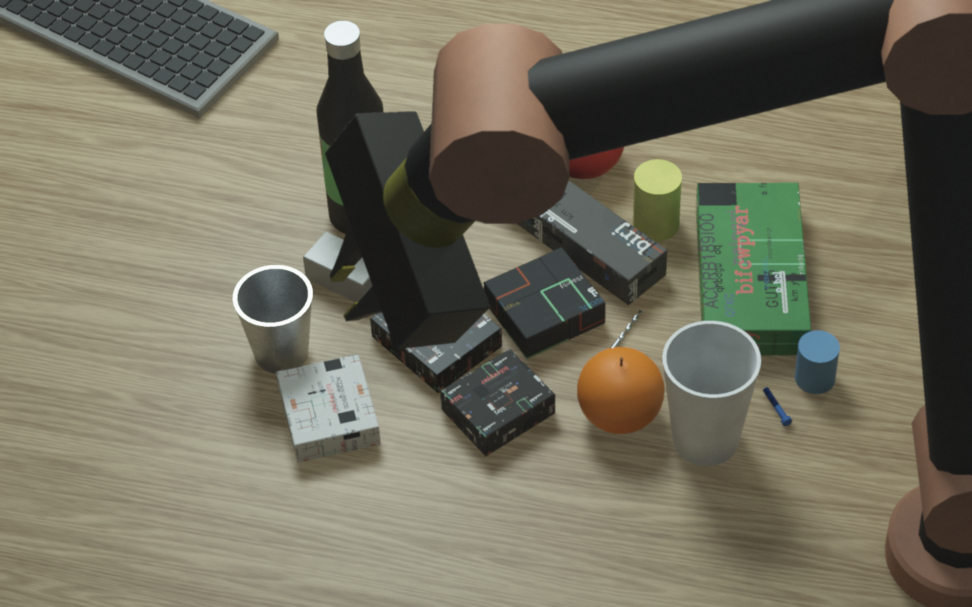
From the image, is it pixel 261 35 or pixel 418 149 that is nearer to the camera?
pixel 418 149

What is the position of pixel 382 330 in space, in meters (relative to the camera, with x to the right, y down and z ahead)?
(-0.092, 0.024, 2.078)

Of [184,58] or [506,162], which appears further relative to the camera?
[184,58]

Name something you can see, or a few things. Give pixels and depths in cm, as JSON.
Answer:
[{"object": "box", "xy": [753, 262], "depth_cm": 210.2}]

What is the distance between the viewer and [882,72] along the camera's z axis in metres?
1.458

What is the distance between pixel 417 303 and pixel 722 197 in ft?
2.131

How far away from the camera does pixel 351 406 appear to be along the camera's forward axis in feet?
6.636

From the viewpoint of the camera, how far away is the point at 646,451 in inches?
79.37

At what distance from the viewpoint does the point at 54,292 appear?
2.150 m

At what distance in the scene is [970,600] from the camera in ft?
6.171

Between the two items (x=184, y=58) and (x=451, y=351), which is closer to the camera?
(x=451, y=351)

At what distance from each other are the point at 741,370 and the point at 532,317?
20.5cm

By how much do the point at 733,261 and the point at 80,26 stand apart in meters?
0.716

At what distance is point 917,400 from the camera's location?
2.042 metres

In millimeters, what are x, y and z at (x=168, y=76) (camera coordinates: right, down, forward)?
(-311, -223, 2301)

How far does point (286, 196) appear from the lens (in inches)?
87.30

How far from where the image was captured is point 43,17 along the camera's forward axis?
2361 mm

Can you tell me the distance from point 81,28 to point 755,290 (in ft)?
2.453
